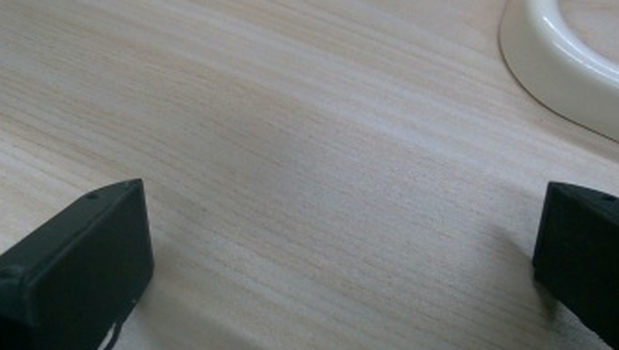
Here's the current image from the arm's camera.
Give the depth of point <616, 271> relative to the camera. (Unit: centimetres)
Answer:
6.7 cm.
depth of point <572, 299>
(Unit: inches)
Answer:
3.0 in.
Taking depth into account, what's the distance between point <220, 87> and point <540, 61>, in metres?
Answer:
0.092 m.
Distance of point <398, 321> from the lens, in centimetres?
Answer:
9.2 cm.
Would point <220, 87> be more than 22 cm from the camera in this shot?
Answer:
No.
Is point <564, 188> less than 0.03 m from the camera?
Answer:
No.
